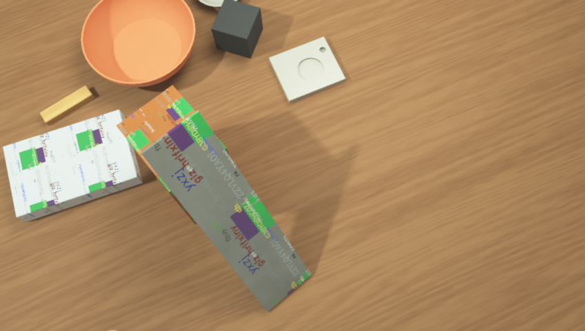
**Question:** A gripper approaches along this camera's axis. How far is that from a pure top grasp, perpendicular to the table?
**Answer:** 19°

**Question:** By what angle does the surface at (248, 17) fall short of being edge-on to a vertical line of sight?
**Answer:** 90°

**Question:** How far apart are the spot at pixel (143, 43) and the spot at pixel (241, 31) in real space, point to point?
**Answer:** 0.153 m

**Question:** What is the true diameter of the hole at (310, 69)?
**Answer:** 0.036 m

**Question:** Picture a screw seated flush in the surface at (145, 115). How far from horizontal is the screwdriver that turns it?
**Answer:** 90°

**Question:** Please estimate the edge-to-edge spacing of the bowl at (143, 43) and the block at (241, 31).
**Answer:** 0.022 m

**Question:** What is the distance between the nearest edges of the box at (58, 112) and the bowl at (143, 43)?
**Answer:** 0.031 m

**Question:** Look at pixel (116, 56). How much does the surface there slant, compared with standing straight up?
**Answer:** 90°

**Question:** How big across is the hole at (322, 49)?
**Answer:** 0.009 m

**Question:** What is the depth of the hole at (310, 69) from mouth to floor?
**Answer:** 0.004 m

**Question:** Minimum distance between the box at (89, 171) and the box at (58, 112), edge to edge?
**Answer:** 0.023 m

